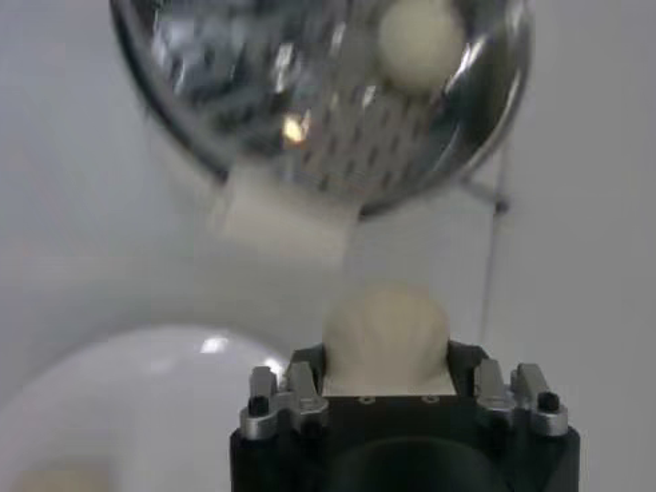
Input: Does the point at <353, 199> sit beyond the 20 cm mark from the camera? Write 1 for yes and 0 for no.
Output: 1
Input: Who's farther from the camera here, the point at <613, 78> or the point at <178, 223>?
Output: point at <613, 78>
Input: From where this photo was taken, how far away is the point at <553, 334> (cm)? Digits only.
Output: 52
Input: From this vantage point, how far off is the point at <95, 298> (cm)? Digits only.
Output: 42
